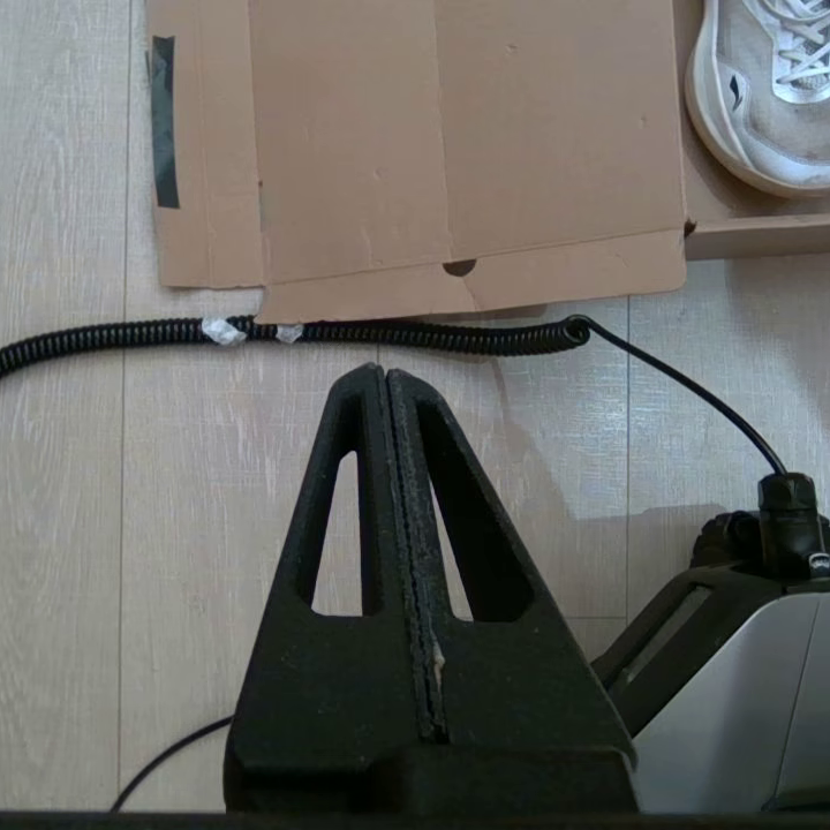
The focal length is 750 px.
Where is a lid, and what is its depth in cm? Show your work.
Pixel: (457, 140)
Endpoints: (152, 161), (684, 161)
Size in pixels = 684 - 152 = 532 px
Actual size ~ 39.6 cm
Distance = focal length * actual size / size in pixels = 750 * 39.6 / 532 = 55.8 cm
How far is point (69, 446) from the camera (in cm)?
60.9
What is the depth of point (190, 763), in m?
0.61
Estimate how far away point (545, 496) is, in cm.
61.0
